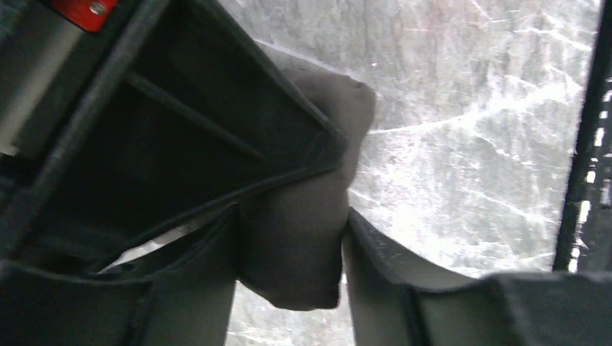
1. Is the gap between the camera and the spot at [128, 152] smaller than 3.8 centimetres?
no
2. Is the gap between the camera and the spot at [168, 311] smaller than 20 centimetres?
yes
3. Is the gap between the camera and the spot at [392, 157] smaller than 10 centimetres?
no
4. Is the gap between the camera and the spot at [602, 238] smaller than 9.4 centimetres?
no
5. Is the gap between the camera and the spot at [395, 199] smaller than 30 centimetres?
yes
